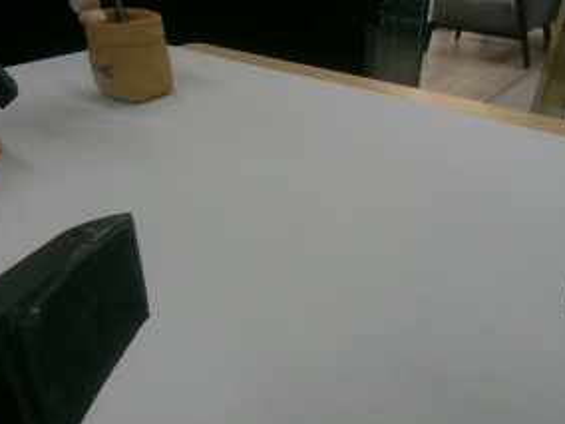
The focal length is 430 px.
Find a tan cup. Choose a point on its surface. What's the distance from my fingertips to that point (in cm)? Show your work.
Where the fingertips would meet: at (362, 263), depth ≈ 11.2 cm
Tan cup: at (128, 44), depth ≈ 41.3 cm
Ahead = object depth - fingertip depth = 41.3 - 11.2 = 30.1 cm
Right of the fingertips ≈ -20.0 cm
Down from the fingertips ≈ -19.3 cm
Distance = sqrt(ahead^2 + right^2 + down^2) = sqrt(30.1^2 + (-20.0)^2 + (-19.3)^2) = 41.0 cm
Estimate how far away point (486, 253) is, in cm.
24.9
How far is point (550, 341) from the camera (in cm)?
19.7
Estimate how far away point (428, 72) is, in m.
2.985
